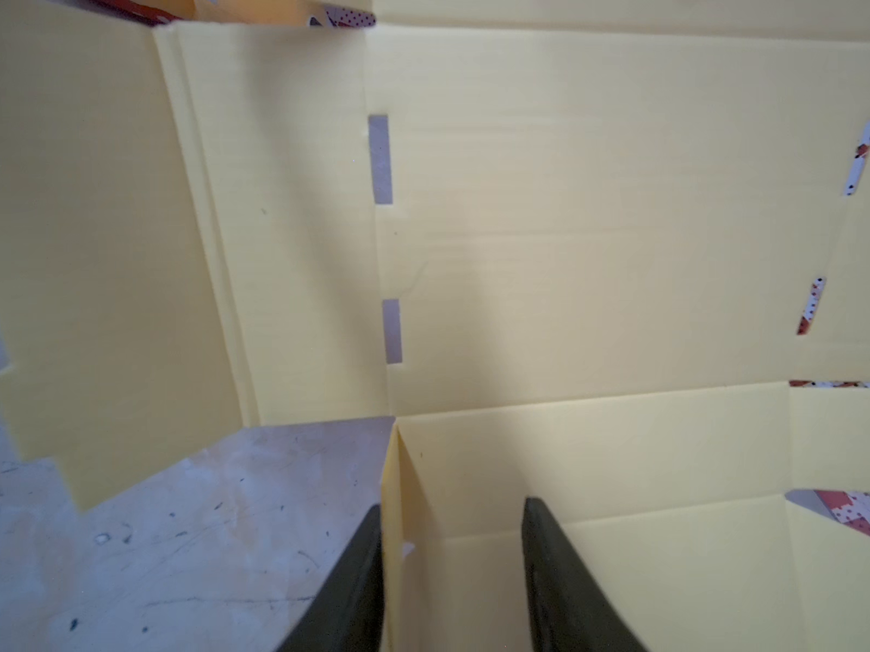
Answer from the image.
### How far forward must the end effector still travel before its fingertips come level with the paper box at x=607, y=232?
1.7 inches

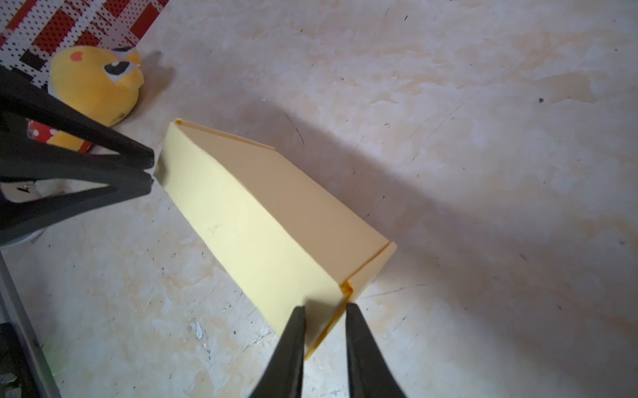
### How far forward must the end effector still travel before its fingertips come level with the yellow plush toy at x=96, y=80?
9.8 inches

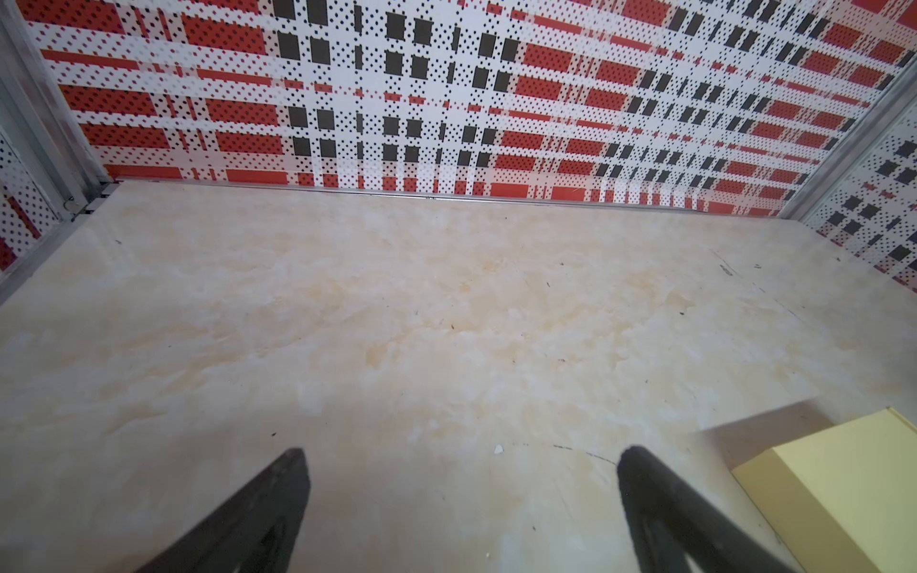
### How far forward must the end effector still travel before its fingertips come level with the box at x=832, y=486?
2.6 inches

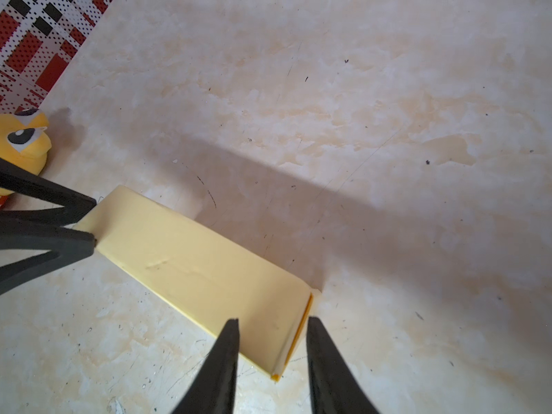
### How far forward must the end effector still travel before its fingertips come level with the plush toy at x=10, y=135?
9.2 inches

